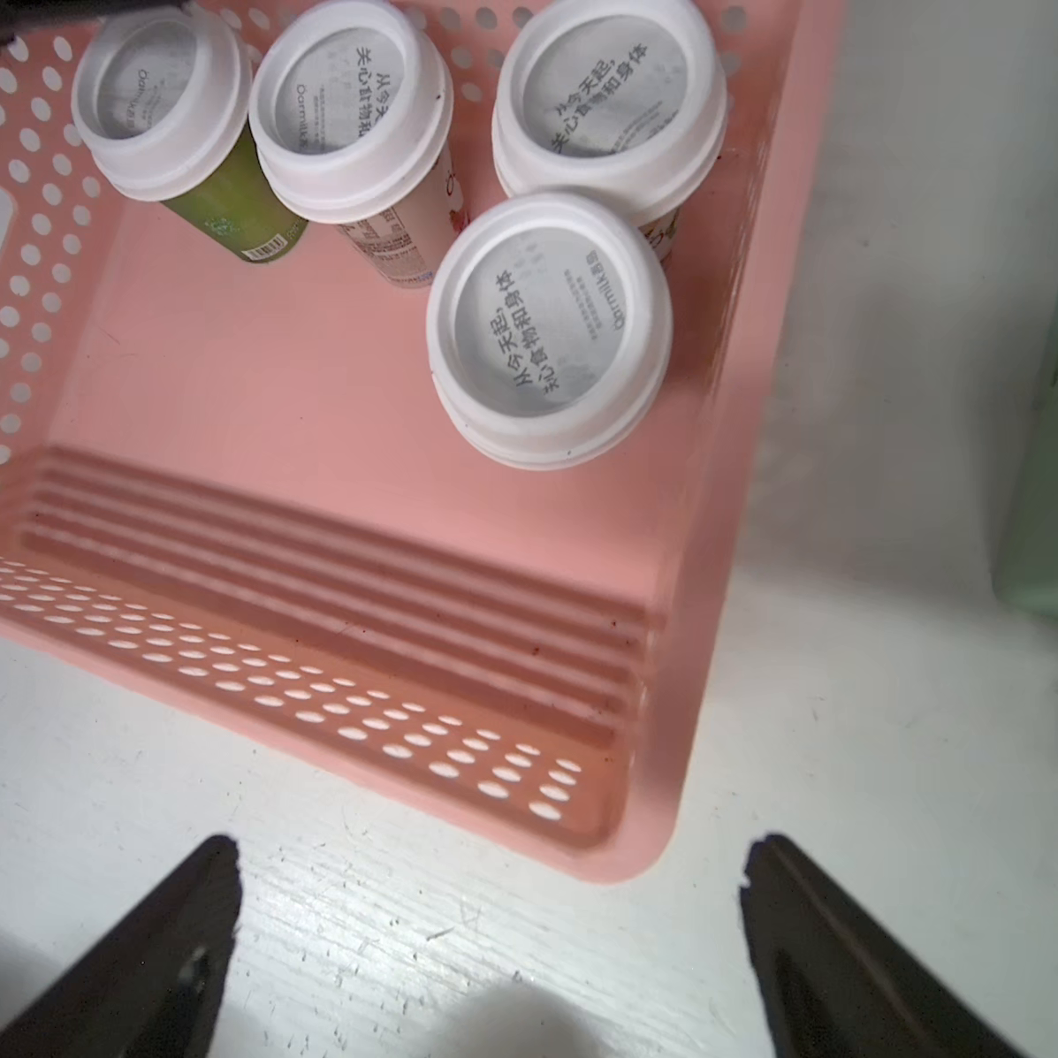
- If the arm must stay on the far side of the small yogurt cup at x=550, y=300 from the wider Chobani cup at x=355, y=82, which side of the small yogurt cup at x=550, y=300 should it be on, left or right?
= right
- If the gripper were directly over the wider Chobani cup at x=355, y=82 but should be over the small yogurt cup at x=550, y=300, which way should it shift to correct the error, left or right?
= right
